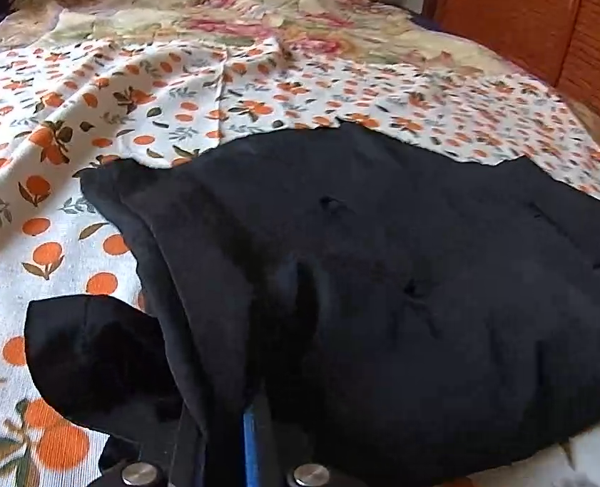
Input: From the spot at pixel [136, 110], how far is the spot at pixel [121, 53]?
Options: 27.1 centimetres | 18.2 centimetres
Output: 27.1 centimetres
Input: Does the spot at pixel [136, 110] fall at a range of less than 30 centimetres from the camera?
Options: Yes | No
Output: No
Input: Report the depth value at the spot at pixel [597, 388].
Options: 10.2 centimetres | 19.4 centimetres
Output: 19.4 centimetres
Input: What distance separates the spot at pixel [520, 187] from the spot at pixel [597, 388]?
Options: 38.1 centimetres | 23.6 centimetres
Output: 23.6 centimetres
Input: The spot at pixel [73, 73] and the spot at pixel [31, 464]: distance?
Options: 95.3 centimetres | 51.5 centimetres
Output: 51.5 centimetres
Input: Compute the depth of the spot at pixel [520, 187] in camera coordinates.
Options: 62.0 centimetres | 14.9 centimetres | 23.9 centimetres | 38.5 centimetres
Output: 38.5 centimetres
Input: The spot at pixel [73, 73] nearer to the lens than the spot at pixel [31, 464]?
Options: No | Yes
Output: No
